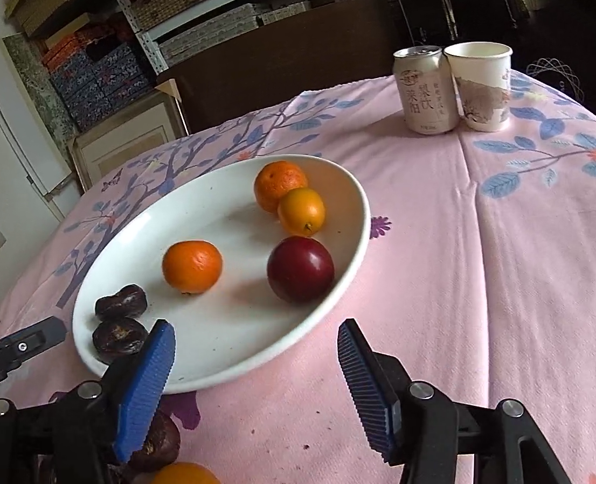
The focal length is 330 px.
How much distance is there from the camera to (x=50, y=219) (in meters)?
1.19

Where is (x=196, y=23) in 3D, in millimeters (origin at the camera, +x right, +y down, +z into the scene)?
(-359, -835, 1019)

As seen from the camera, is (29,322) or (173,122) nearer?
(29,322)

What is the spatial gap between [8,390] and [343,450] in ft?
1.12

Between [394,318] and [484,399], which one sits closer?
[484,399]

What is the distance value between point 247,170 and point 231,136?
20.4cm

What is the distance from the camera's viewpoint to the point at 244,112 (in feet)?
3.72

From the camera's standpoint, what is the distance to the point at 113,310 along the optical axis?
8.27 inches

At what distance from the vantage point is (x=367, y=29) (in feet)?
2.95

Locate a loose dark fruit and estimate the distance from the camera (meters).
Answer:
[156,440], 0.144 meters

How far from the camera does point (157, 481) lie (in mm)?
113

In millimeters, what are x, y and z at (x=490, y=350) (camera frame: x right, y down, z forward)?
(101, 55, 145)

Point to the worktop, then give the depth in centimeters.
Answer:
(525, 305), 15.2 centimeters

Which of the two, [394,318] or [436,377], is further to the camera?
[394,318]

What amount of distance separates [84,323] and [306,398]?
0.18 metres

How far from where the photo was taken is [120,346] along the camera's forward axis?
0.19 meters

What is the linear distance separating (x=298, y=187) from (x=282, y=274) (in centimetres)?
8.4

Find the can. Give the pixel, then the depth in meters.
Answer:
[424,89], 0.293 meters

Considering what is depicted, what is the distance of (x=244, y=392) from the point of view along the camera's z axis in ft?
0.58

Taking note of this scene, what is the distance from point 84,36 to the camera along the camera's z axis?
1.09m
